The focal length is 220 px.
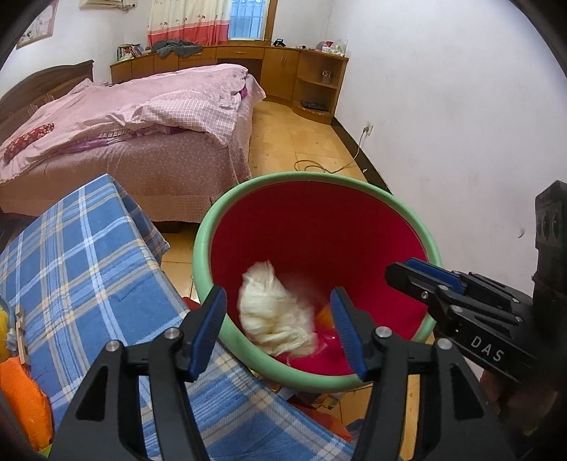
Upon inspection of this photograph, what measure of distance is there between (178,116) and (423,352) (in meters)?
0.72

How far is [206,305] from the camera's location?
9.5 centimetres

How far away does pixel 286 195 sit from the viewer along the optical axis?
0.27 metres

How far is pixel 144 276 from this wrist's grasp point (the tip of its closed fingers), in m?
0.13

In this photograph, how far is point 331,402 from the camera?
307mm

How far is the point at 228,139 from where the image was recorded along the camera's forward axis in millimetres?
615

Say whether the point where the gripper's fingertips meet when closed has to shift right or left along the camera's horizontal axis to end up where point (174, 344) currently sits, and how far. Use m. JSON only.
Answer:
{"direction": "left", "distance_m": 0.040}

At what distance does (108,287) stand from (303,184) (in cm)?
25.1

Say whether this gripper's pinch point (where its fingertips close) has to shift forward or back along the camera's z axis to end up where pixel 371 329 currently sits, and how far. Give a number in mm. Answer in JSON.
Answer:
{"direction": "back", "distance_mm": 52}

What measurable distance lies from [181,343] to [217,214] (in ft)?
0.45

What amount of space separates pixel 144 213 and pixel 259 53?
108.46 inches

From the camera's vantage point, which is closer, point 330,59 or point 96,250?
point 96,250

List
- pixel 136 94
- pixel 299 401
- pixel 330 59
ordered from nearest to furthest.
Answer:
pixel 299 401
pixel 136 94
pixel 330 59

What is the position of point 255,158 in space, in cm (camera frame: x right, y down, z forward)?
(-17.3, -51.8, 142.2)

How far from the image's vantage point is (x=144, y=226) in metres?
0.40

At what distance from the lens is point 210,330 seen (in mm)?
87

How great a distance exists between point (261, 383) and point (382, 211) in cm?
23.6

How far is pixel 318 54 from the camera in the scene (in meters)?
1.69

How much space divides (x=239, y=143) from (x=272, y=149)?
0.94 m

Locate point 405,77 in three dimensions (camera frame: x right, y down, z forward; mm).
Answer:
(726, -912, 861)

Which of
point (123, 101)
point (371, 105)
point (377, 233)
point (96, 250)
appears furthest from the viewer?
point (371, 105)

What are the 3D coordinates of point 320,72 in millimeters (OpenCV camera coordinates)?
(445, -1804, 1910)

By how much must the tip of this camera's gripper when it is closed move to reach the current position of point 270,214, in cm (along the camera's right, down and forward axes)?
(-1.3, -6.0, 14.2)

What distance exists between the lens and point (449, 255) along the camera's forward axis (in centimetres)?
72.4

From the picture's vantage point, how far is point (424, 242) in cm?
20.7

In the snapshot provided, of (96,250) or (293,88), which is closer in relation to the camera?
(96,250)

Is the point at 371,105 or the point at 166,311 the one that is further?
the point at 371,105
